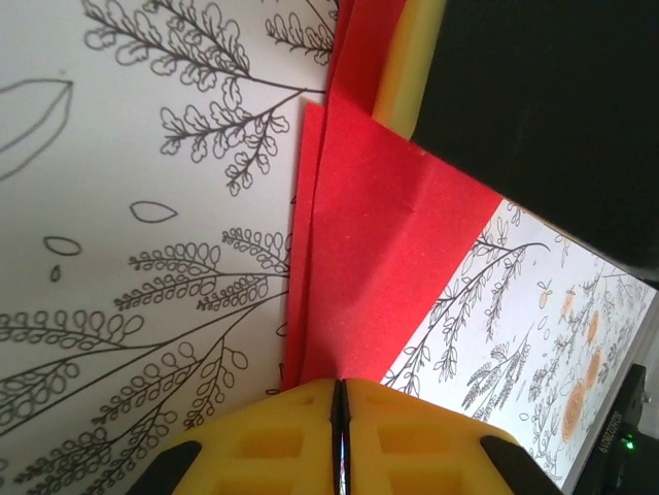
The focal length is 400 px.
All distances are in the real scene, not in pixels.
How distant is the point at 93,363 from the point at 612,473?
39.4 centimetres

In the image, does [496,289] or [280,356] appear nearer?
[280,356]

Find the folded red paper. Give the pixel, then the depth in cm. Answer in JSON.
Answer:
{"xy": [381, 259], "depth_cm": 9.9}

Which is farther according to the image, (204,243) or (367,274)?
(367,274)

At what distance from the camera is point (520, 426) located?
194 millimetres

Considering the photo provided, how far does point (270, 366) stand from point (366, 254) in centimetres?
3.4

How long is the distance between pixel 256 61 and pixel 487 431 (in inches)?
2.95

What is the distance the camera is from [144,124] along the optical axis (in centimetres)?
6.0

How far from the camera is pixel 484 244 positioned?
141 mm

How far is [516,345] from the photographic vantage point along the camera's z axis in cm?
17.5

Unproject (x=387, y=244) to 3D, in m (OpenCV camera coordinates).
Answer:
(0.014, -0.001, 0.100)

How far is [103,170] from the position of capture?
58 mm

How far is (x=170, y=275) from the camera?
0.067 metres

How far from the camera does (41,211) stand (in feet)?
0.175

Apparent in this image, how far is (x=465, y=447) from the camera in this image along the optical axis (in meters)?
0.061

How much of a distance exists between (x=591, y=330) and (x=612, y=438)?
0.132 meters

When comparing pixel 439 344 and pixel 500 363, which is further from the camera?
pixel 500 363

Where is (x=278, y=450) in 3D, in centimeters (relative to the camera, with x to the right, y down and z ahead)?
(-1.0, 3.6, 7.1)
